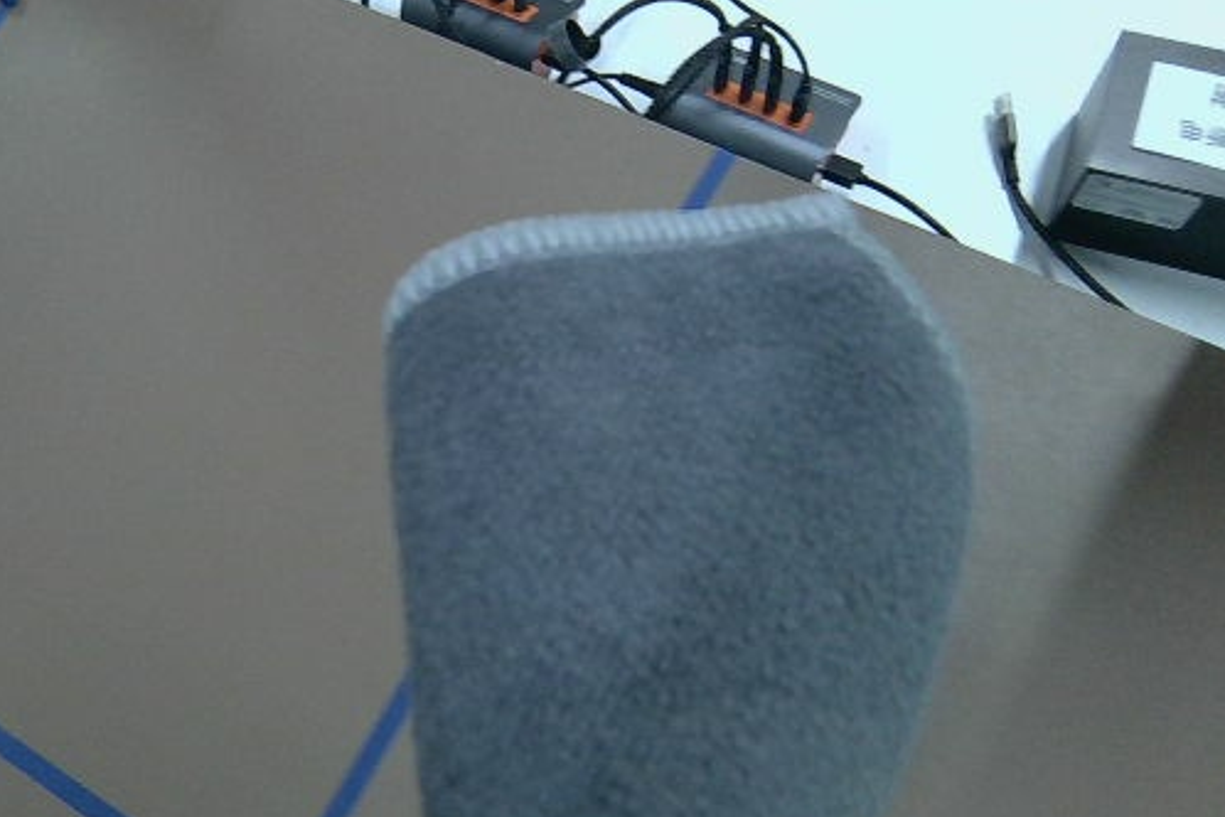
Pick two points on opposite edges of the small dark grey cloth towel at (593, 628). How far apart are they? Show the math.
Real size ≈ 6.9 cm
Endpoints: (406, 616), (936, 652)
Size in pixels = √((936 - 406)² + (652 - 616)²) = 531 px
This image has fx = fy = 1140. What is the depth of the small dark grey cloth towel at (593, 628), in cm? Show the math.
Distance from the camera = focal length · real size / size in pixels = 1140 · 6.9 / 531 = 14.8 cm
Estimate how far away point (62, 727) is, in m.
0.504
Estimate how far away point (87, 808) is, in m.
0.491
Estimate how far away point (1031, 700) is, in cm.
44.0
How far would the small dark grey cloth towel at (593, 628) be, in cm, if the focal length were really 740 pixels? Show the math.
Distance from the camera = focal length · real size / size in pixels = 740 · 6.9 / 531 = 9.6 cm
